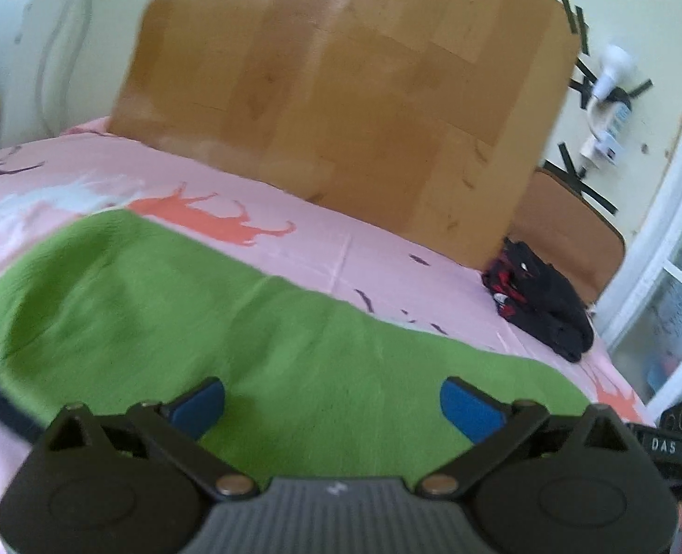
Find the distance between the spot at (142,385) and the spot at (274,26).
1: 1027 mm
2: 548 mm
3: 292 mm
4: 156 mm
2

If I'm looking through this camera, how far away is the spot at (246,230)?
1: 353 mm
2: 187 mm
1

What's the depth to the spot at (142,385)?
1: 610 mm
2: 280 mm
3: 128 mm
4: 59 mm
3

